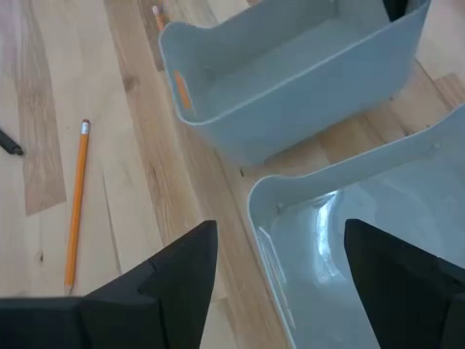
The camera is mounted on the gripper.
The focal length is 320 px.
What's the approach distance from the fingertips to the pen tray near 436,187 in meters? No need to be exact. Use a full sentence. Depth-wise, along the approach, the pen tray near 436,187 lies in front of the fingers by 0.16 m.
What's the approach distance from the fingertips to the orange pencil near 74,228 in meters? No need to be exact. Use a full sentence. Depth-wise, along the approach, the orange pencil near 74,228 lies in front of the fingers by 0.18 m.
What's the approach distance from the fingertips to the black pen in meters? No need to be exact. Use a full sentence. Depth-wise, along the approach, the black pen lies in front of the fingers by 0.25 m.
